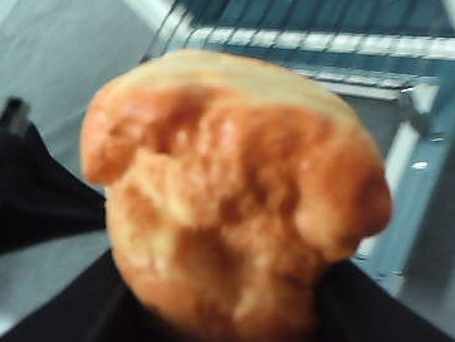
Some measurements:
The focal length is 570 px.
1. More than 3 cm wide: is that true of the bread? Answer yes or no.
Yes
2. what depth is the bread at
About 8.0 cm
